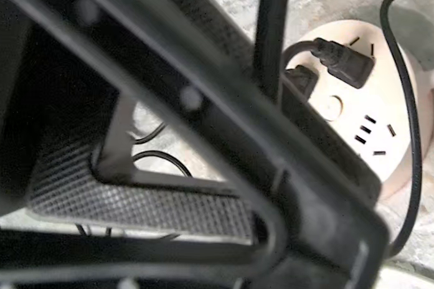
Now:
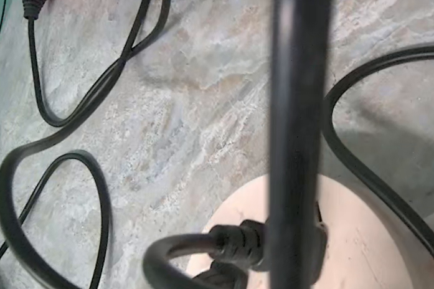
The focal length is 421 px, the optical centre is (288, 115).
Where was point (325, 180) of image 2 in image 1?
[381, 32]
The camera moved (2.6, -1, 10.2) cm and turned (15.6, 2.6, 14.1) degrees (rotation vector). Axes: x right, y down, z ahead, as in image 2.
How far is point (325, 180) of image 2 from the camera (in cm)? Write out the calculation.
Same point in image 1: (381, 32)
Lens distortion: small, but non-square pixels can throw off triangulation
Estimated depth ≈ 15.6 cm
